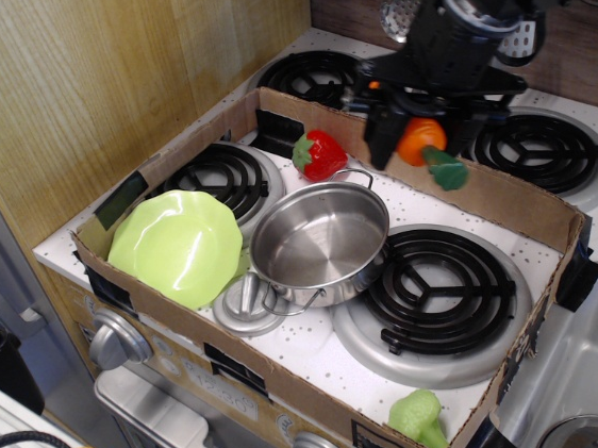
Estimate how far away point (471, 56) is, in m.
0.33
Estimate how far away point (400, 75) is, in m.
0.34
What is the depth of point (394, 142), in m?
0.36
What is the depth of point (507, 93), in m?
0.36
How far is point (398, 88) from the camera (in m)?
0.35
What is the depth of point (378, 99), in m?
0.35
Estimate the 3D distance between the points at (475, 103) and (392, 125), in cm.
5.1
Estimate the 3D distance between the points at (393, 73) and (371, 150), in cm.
5.1
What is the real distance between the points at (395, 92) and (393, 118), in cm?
1.4
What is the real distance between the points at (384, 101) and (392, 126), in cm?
1.4
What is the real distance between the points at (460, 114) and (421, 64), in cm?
4.0
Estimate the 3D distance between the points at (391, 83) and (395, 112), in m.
0.02
